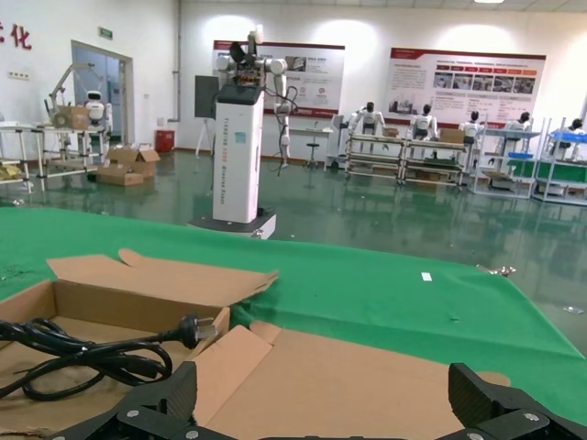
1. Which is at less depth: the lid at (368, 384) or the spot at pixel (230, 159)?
the lid at (368, 384)
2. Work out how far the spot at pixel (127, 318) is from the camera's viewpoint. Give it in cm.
about 47 centimetres
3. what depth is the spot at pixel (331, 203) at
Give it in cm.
about 451 centimetres
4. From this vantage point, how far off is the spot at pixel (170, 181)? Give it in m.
about 4.96 metres
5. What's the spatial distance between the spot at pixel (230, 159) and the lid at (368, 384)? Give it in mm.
about 2286 millimetres
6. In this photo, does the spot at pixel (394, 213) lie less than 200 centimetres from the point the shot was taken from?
no
